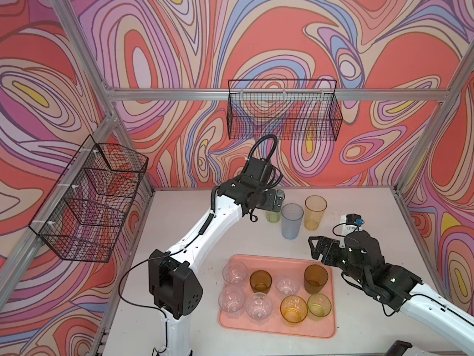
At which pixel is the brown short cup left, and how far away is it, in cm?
(260, 279), 87.2 cm
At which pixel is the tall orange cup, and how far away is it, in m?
(315, 205), 0.989 m
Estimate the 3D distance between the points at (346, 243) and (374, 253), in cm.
5.9
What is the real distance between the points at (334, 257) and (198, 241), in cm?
35.6
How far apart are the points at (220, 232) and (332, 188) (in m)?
0.848
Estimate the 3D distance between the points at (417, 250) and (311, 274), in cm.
47.4
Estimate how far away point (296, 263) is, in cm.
99.0
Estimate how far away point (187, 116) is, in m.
0.996
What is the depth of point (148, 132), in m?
1.035
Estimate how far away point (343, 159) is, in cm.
116.8
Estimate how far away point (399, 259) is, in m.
1.001
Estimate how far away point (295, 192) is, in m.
1.271
